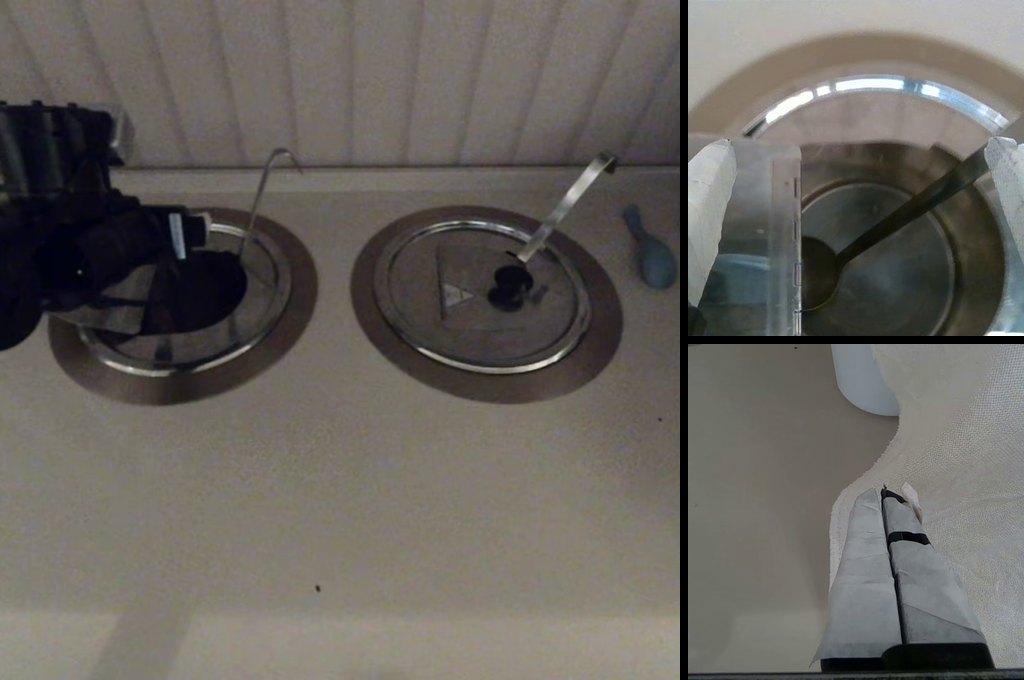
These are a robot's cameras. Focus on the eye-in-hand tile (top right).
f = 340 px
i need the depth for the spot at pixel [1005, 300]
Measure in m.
0.192 m.
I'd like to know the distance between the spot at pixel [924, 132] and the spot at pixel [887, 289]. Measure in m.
0.103 m.
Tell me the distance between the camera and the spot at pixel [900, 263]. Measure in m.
0.201 m.
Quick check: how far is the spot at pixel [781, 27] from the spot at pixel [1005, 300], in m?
0.245 m.
